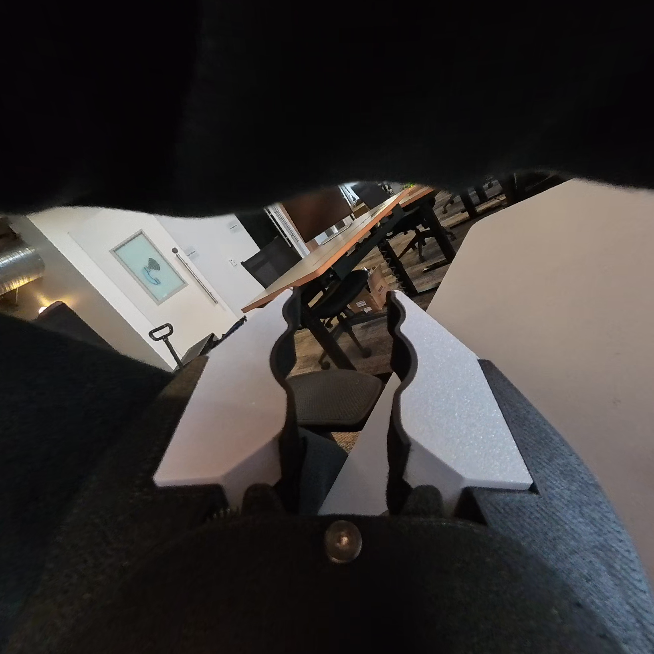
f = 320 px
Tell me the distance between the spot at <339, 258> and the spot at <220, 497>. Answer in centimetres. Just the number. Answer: 158.3
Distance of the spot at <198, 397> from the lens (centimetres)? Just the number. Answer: 8.2
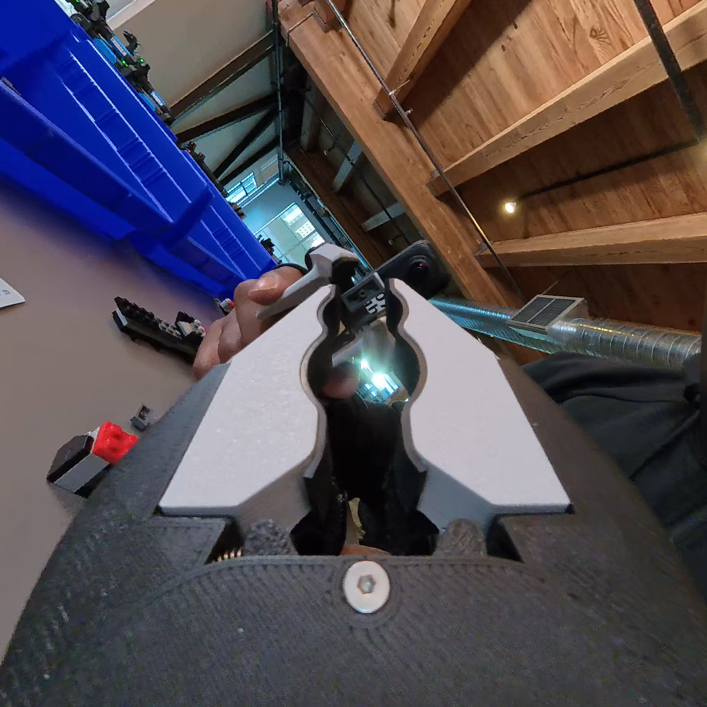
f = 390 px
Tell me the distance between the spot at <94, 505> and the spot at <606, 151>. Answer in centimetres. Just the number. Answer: 380.2
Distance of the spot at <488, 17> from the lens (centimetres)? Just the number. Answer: 283.8
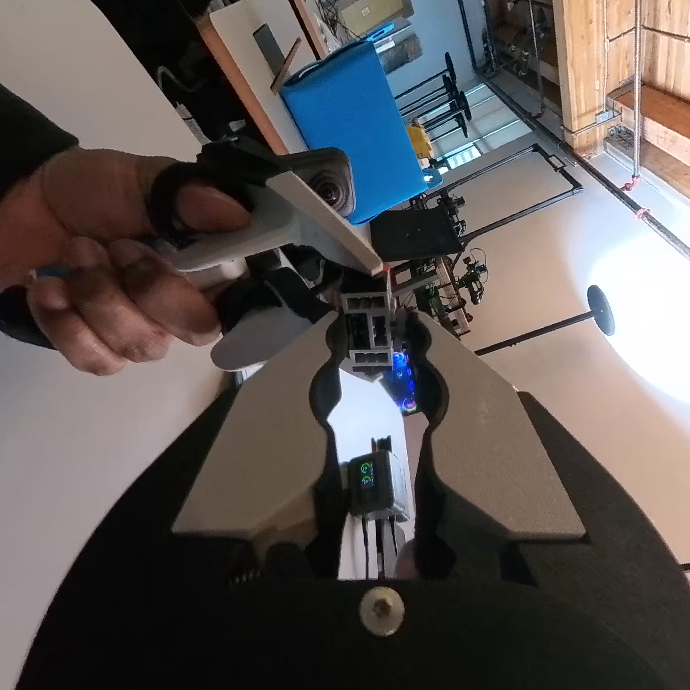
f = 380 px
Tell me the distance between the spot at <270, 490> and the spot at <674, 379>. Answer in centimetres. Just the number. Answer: 326.6
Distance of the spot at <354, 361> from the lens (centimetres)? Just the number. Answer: 15.1
